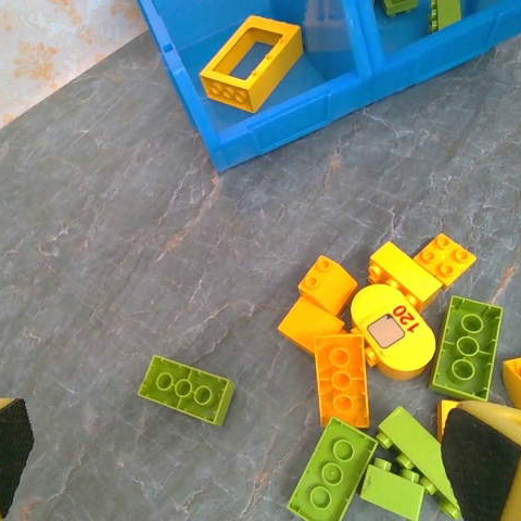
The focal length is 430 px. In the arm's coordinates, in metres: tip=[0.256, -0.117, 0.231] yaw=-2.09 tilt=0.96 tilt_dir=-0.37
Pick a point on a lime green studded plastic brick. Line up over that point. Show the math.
Lime green studded plastic brick: pixel (191, 391)
Going straight down, the gripper lands at: (309, 466)
Offset right in the image ≈ -0.079 m
Offset up in the image ≈ 0.050 m
Image right, in the arm's axes = (cos(yaw), sin(yaw)) = (cos(-2.09), sin(-2.09)) = (-0.496, -0.868)
Image up, in the arm's axes = (-sin(yaw), cos(yaw)) = (0.868, -0.496)
Move = offset right × image right + offset up × image up = -0.079 × (-0.496, -0.868) + 0.050 × (0.868, -0.496) = (0.083, 0.044) m
Target = tip + move = (0.256, -0.117) + (0.083, 0.044) = (0.339, -0.073) m
Distance to move = √(0.083² + 0.044²) = 0.094 m
Already lined up (within 0.02 m)? 0.094 ≥ 0.02, so no
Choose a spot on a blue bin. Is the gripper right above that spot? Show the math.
Blue bin: pixel (365, 54)
Going straight down, the gripper lands at: (309, 466)
Offset right in the image ≈ 0.077 m
Offset up in the image ≈ 0.299 m
Image right, in the arm's axes = (cos(yaw), sin(yaw)) = (cos(-2.09), sin(-2.09)) = (-0.496, -0.868)
Image up, in the arm's axes = (-sin(yaw), cos(yaw)) = (0.868, -0.496)
Move = offset right × image right + offset up × image up = 0.077 × (-0.496, -0.868) + 0.299 × (0.868, -0.496) = (0.221, -0.215) m
Target = tip + move = (0.256, -0.117) + (0.221, -0.215) = (0.477, -0.332) m
Distance to move = √(0.221² + (-0.215)²) = 0.308 m
Lined up (within 0.02 m)? 0.308 ≥ 0.02, so no
